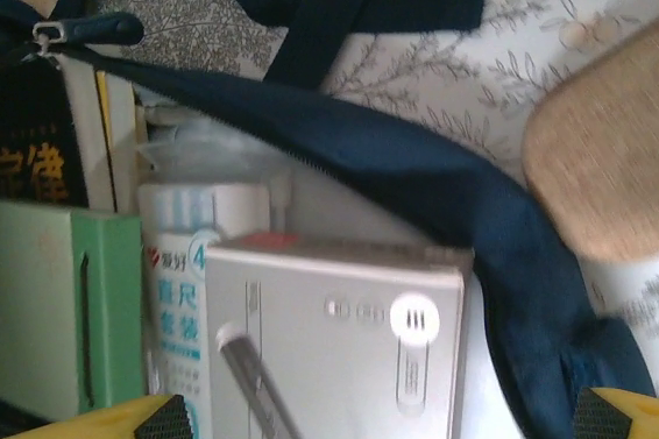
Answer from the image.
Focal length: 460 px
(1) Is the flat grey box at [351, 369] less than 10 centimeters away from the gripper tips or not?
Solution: yep
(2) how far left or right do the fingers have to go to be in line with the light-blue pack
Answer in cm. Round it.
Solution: left: 9 centimeters
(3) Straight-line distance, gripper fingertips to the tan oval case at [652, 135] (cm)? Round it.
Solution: around 10 centimeters
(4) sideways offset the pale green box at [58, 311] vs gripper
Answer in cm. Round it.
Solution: left: 12 centimeters
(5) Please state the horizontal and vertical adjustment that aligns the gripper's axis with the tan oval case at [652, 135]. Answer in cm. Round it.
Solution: right: 8 centimeters, up: 5 centimeters
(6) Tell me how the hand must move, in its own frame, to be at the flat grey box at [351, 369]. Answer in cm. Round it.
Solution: left: 1 centimeter, down: 2 centimeters, forward: 4 centimeters
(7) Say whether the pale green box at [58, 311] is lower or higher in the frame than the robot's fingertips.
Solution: higher
